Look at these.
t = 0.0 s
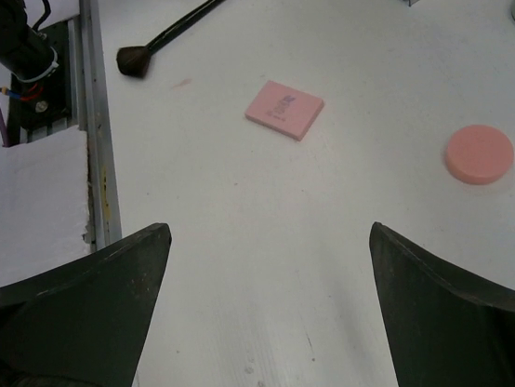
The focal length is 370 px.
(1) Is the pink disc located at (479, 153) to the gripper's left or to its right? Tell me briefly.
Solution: That's right.
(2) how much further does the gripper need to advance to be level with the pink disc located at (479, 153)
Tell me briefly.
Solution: 15.1 centimetres from the fingertips.
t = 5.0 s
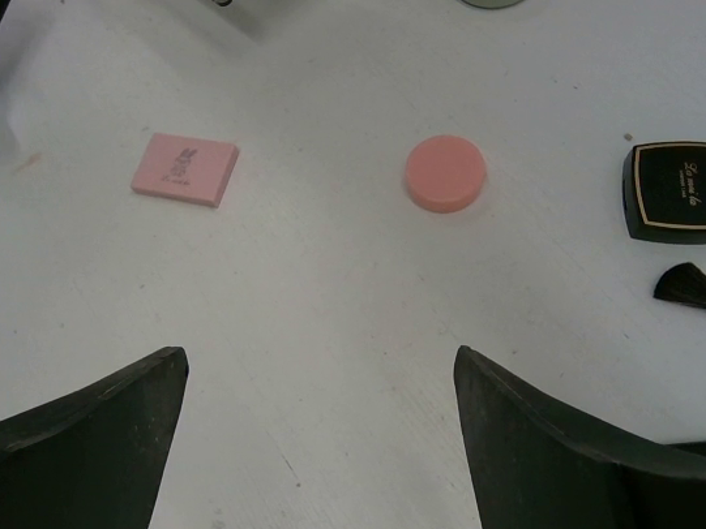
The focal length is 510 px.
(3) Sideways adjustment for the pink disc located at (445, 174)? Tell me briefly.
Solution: 7.7 centimetres right to line up with the pink disc located at (445, 174).
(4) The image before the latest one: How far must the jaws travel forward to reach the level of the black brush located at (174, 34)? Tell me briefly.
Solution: It's 40.4 centimetres.
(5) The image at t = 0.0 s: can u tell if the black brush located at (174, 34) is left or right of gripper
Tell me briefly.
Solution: I'd say left.
